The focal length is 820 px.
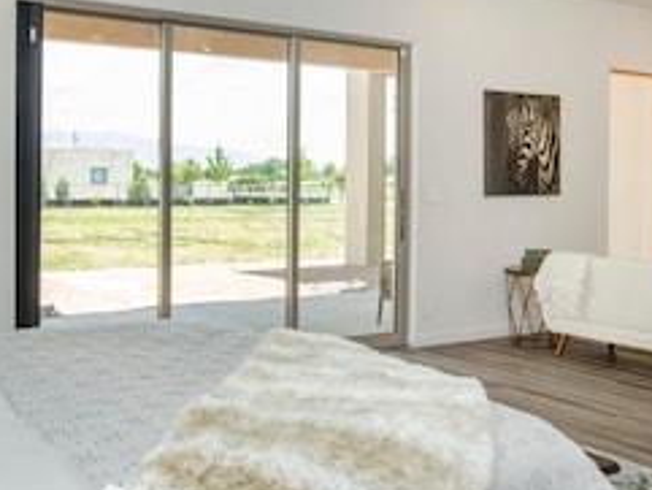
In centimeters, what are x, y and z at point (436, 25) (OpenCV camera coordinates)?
(80, -161, 610)

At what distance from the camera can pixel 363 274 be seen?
598cm

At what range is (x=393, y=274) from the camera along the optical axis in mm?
6062

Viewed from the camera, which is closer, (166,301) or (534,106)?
(166,301)

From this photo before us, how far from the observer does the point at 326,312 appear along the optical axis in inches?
229

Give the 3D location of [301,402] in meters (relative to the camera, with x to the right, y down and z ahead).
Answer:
(-0.06, 0.36, 1.85)

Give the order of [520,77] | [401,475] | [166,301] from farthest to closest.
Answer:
[520,77]
[166,301]
[401,475]

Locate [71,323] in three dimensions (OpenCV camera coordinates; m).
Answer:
(-1.50, 0.46, 4.74)

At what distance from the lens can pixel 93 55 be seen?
4749mm

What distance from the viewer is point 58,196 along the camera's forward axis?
15.1 ft

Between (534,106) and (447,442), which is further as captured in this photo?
(534,106)

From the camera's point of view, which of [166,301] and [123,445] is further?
[166,301]

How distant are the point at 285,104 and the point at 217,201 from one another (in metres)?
0.85

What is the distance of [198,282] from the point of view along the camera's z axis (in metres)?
5.18

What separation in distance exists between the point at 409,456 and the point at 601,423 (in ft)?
9.59

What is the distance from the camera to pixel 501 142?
6.46 metres

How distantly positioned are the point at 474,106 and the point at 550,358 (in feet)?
6.46

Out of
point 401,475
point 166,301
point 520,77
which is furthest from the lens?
point 520,77

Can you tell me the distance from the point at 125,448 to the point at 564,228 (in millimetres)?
5793

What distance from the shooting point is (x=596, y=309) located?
5587 mm

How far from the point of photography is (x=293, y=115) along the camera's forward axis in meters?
5.53

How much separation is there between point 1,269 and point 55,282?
14.7 inches

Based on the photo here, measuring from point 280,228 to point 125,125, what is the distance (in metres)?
1.29
